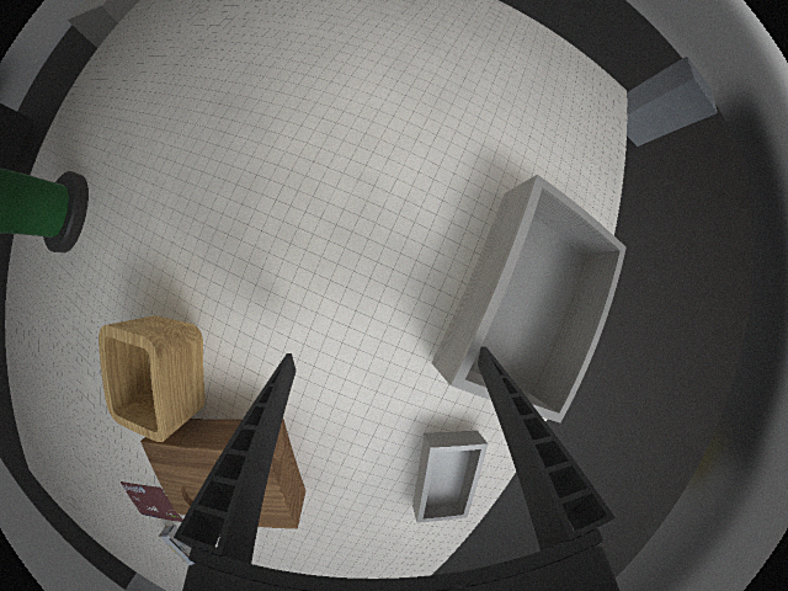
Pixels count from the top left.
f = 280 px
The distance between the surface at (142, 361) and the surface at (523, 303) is 317 millimetres.
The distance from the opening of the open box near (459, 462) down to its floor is 18 millimetres.
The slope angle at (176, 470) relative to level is 0°.
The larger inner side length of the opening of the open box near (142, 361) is 61 millimetres.
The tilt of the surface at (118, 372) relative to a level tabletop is 90°.
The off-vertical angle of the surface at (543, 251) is 90°.
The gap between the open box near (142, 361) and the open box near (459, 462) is 183 millimetres.
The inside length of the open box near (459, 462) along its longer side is 76 millimetres.
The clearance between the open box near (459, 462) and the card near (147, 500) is 267 millimetres.
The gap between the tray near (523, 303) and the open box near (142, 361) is 179 millimetres.
